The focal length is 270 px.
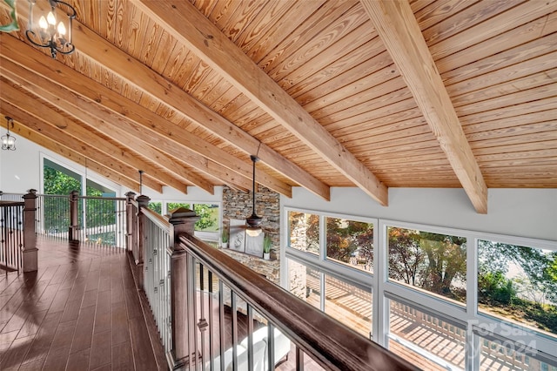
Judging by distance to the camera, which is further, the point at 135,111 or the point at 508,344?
the point at 135,111

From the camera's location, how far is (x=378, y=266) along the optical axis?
4828 millimetres

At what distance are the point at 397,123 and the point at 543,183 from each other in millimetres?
1782

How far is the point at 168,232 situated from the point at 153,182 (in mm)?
8329

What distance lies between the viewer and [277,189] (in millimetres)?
6391

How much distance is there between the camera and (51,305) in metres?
2.65

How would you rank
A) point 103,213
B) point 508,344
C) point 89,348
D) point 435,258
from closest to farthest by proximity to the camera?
point 89,348, point 508,344, point 435,258, point 103,213

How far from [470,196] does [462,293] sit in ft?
5.20

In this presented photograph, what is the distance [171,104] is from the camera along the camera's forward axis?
11.0 ft

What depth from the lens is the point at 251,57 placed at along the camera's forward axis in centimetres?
267

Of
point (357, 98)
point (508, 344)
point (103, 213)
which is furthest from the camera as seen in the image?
point (103, 213)

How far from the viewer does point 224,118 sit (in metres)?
4.02

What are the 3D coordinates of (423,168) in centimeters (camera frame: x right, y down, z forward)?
(200, -23, 367)

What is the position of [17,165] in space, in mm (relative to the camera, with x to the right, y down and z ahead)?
(-8149, -639, 8328)

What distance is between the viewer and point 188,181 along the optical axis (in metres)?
7.91

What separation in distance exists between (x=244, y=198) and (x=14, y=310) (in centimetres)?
547

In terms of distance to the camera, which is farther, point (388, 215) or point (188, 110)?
point (388, 215)

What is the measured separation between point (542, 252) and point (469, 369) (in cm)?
194

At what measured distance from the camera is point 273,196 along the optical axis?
6977 mm

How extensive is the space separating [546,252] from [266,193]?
5341mm

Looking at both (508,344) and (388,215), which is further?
(388,215)

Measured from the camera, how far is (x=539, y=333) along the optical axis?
3.26 meters

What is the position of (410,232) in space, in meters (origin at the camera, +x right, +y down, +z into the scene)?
(2.23, 0.80, 4.50)
